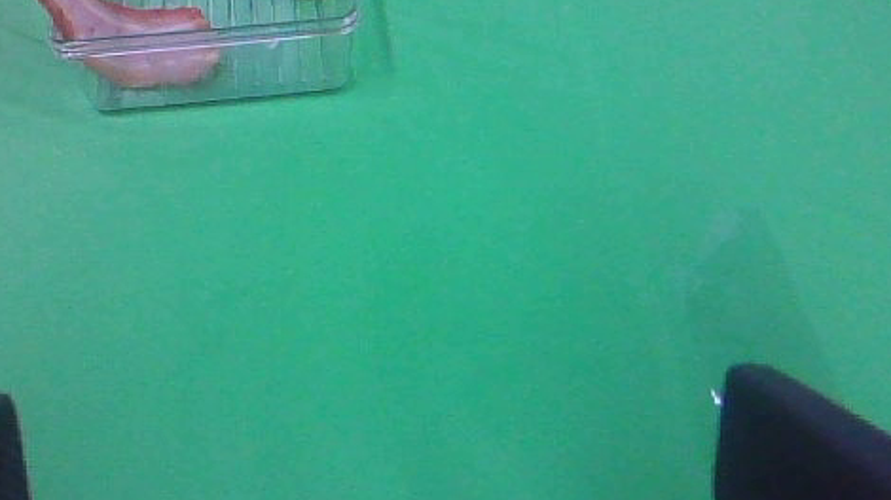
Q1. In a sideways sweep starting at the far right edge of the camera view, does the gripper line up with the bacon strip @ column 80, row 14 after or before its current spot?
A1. after

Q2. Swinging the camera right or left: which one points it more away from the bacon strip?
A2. right

